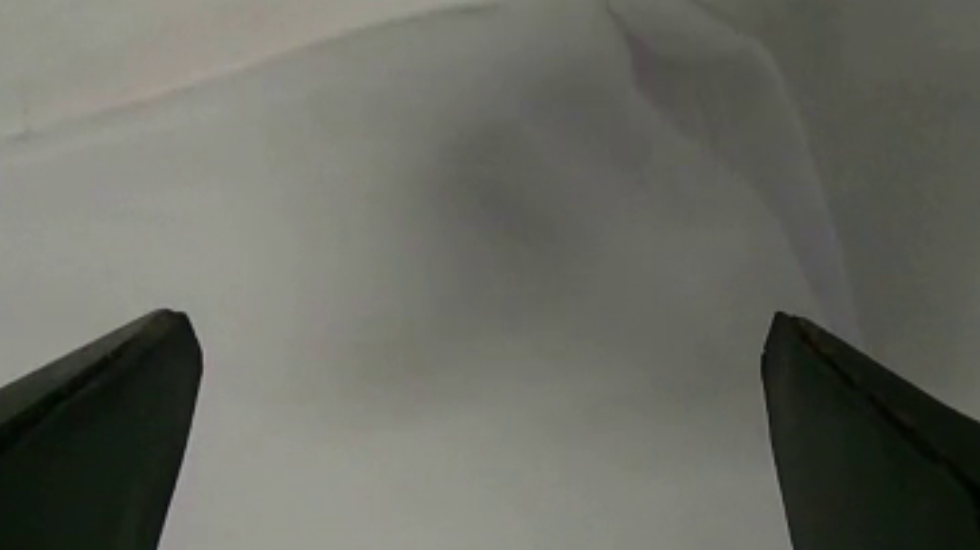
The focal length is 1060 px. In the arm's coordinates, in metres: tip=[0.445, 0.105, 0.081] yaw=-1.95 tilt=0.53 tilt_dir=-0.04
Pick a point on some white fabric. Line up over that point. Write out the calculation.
White fabric: pixel (483, 250)
Spot straight below the gripper: (556, 183)
Gap right in the image ≈ -0.015 m
Gap up in the image ≈ -0.016 m
Image right, in the arm's axes = (cos(yaw), sin(yaw)) = (cos(-1.95), sin(-1.95)) = (-0.370, -0.929)
Image up, in the arm's axes = (-sin(yaw), cos(yaw)) = (0.929, -0.370)
Move = gap right × image right + gap up × image up = -0.015 × (-0.370, -0.929) + (-0.016) × (0.929, -0.370) = (-0.009, 0.020) m
Goal = tip + move = (0.445, 0.105) + (-0.009, 0.020) = (0.436, 0.125) m
Length of the move = √((-0.009)² + 0.020²) = 0.022 m
Already lined up (within 0.02 m)? 0.022 ≥ 0.02, so no
